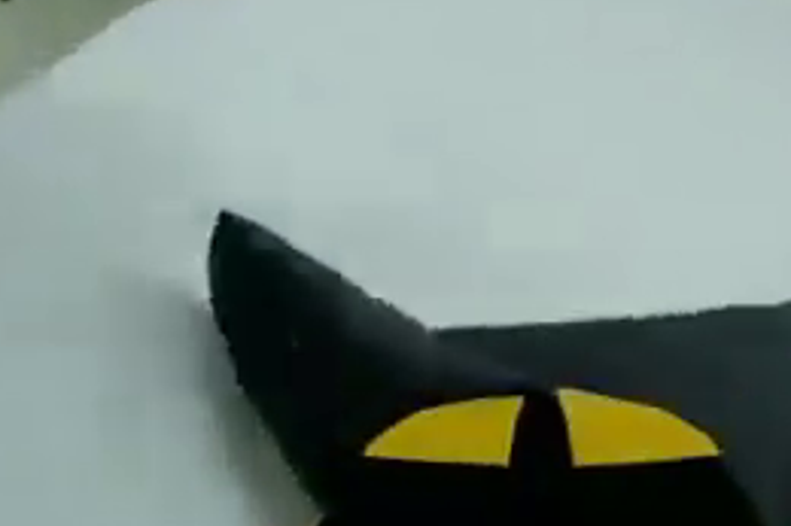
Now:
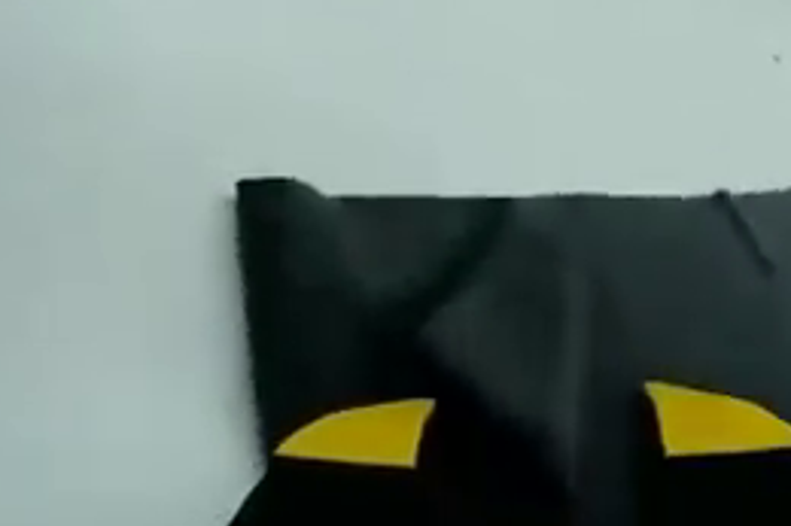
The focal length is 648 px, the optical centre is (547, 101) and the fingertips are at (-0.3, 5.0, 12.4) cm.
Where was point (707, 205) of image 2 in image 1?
out of view
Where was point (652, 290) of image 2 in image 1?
[781, 382]
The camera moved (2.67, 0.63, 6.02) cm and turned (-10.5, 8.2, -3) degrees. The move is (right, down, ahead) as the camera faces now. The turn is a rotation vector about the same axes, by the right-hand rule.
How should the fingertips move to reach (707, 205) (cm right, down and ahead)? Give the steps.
In image 1: out of view, so can't triangulate
Depth by eye: about 26.8 cm
Right of the camera: about 6.8 cm
Down from the camera: about 4.4 cm
From the fingertips = (right, down, depth) - fingertips = (6.8, 4.4, 26.8) - (-0.3, 5.0, 12.4) = (7.1, -0.6, 14.4) cm
Would closing now pinch that exact spot? no
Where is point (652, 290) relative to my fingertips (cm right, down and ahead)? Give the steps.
In image 1: (781, 382)
Lens distortion: too large to triangulate
Depth by eye: about 21.4 cm
Right of the camera: about 3.6 cm
Down from the camera: about 6.5 cm
From the fingertips = (right, down, depth) - fingertips = (3.6, 6.5, 21.4) - (-0.3, 5.0, 12.4) = (3.9, 1.5, 9.0) cm
Would closing now pinch that exact spot? no
